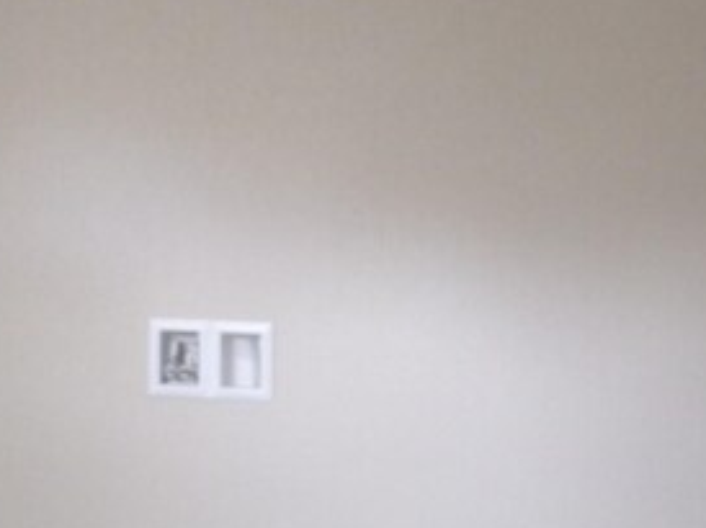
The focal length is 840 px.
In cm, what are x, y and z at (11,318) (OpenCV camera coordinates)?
(-83, 13, 206)

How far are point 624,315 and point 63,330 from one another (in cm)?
132

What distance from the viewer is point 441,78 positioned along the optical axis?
187 centimetres

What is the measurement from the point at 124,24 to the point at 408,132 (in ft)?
2.31

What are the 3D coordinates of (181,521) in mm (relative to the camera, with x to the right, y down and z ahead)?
(-413, 626, 2025)

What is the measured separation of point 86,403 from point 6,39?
2.88ft

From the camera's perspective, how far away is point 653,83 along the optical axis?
5.94ft

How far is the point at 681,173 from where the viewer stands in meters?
1.81

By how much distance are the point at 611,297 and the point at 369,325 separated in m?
0.54

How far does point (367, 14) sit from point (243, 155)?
0.42 meters

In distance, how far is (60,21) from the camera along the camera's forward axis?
200 cm

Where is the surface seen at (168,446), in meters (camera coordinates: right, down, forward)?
(-0.44, 0.44, 2.02)

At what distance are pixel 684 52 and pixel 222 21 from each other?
3.33 ft

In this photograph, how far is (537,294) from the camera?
1868mm

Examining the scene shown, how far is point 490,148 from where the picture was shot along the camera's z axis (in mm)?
1863

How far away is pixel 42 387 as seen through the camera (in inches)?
80.9

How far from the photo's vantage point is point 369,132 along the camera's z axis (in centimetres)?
190

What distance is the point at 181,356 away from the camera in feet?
6.57
